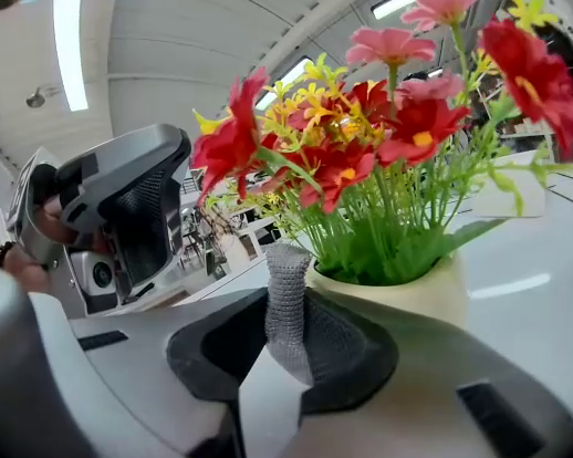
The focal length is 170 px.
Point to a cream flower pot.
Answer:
[416,299]

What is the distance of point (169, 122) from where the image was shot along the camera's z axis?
2.224 metres

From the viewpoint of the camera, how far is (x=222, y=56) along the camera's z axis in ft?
4.550

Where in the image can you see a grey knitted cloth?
[287,305]

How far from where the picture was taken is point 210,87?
1882 mm

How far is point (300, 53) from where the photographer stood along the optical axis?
1723 mm

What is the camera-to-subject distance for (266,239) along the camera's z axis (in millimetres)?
2896

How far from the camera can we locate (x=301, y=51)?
167.4cm

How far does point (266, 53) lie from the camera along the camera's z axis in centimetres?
156.1

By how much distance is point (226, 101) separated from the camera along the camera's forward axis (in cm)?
235.7
